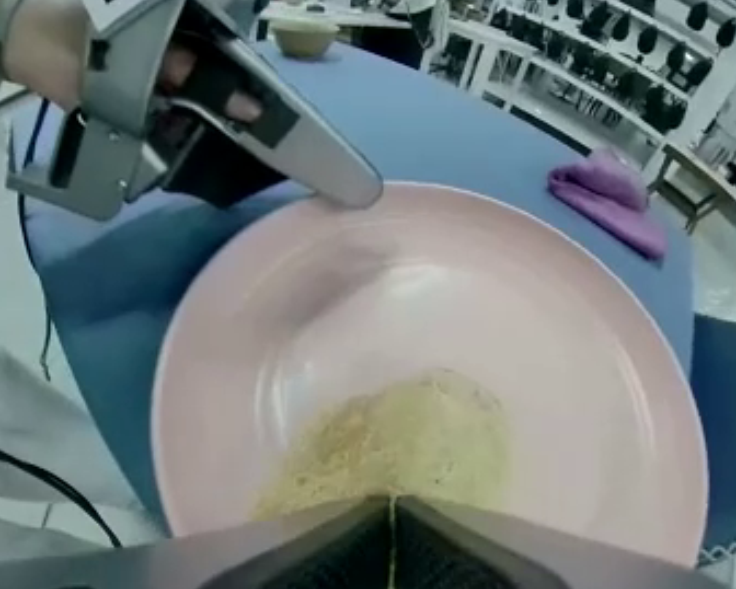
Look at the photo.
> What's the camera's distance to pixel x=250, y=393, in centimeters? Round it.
13
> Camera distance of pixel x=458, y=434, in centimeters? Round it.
12
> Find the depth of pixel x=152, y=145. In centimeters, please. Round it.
13
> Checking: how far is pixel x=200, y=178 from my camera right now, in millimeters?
162
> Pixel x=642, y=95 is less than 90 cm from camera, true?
no
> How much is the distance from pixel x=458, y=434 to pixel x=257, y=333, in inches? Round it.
4
